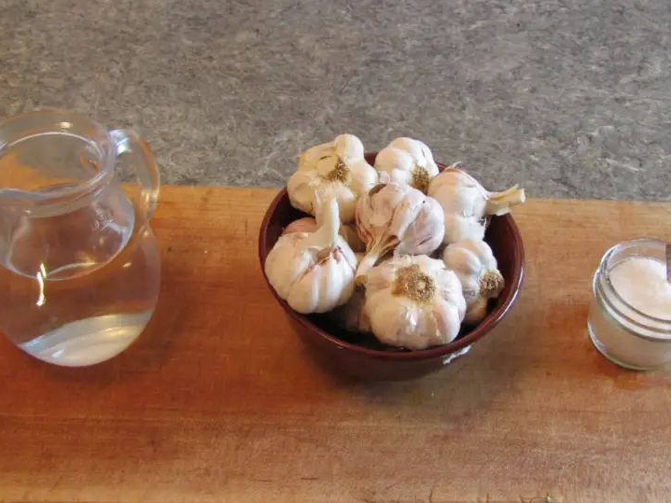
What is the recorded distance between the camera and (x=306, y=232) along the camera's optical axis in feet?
1.96

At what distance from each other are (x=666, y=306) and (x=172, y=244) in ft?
1.37

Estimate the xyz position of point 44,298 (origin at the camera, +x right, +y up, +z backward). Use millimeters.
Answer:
(-216, -34, -606)

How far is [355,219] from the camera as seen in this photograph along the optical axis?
2.01ft

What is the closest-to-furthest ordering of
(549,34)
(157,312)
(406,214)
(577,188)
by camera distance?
(406,214) → (157,312) → (577,188) → (549,34)

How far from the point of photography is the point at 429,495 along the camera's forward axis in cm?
58

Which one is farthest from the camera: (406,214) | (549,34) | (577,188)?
(549,34)

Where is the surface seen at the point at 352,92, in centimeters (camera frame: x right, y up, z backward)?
(2, 20, -103)

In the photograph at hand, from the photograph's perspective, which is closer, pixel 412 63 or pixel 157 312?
pixel 157 312

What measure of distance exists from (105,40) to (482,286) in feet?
2.36

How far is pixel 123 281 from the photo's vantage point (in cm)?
63

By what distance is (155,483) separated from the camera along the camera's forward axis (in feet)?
1.90

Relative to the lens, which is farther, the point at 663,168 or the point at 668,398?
the point at 663,168

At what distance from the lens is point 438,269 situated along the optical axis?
22.2 inches

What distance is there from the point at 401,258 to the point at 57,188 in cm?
24

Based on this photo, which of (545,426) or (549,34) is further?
(549,34)

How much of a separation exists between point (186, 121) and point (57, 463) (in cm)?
50

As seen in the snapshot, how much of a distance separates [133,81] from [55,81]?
0.10 metres

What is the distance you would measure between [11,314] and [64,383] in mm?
67

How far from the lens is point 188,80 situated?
1.03m

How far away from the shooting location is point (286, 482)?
0.58 meters

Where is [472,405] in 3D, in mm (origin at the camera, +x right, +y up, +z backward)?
(104, -117, -626)

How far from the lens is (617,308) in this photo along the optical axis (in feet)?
2.06
